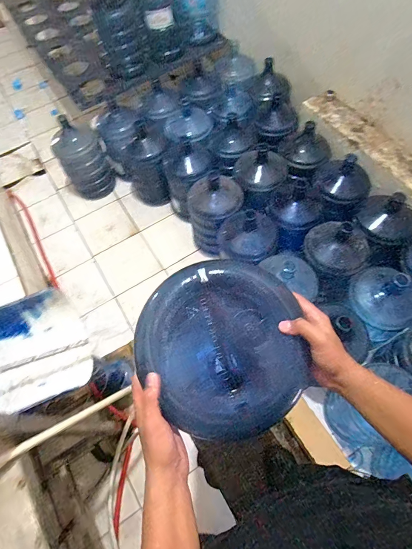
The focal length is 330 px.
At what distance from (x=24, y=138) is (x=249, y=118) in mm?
1576

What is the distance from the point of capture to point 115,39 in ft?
6.564

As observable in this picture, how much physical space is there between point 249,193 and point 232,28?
1144 millimetres

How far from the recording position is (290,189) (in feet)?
4.995

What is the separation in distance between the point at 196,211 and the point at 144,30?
4.258 feet

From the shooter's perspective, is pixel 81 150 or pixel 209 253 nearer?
pixel 209 253

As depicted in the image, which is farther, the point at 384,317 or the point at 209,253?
the point at 209,253

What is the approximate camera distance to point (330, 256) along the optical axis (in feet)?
4.327

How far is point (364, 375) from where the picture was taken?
44.7 centimetres

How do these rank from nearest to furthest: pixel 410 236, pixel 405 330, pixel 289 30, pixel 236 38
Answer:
pixel 405 330 < pixel 410 236 < pixel 289 30 < pixel 236 38

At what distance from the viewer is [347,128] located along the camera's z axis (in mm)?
1498

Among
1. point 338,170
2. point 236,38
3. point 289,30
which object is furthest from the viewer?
point 236,38

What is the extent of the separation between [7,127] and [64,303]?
6.633 feet

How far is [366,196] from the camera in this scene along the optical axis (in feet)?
4.700

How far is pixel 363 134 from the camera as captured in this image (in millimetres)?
1504

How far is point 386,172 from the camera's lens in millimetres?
1438

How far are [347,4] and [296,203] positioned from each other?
33.62 inches

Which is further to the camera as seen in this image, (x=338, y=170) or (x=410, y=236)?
(x=338, y=170)

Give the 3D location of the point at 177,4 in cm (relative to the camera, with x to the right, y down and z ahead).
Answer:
(-16.4, -156.1, 188.0)

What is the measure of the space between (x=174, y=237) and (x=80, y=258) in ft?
1.758

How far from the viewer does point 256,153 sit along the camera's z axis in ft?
5.042

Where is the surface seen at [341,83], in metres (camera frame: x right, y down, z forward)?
(0.675, -0.947, 1.614)

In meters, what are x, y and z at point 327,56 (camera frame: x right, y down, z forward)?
(0.600, -1.075, 1.606)
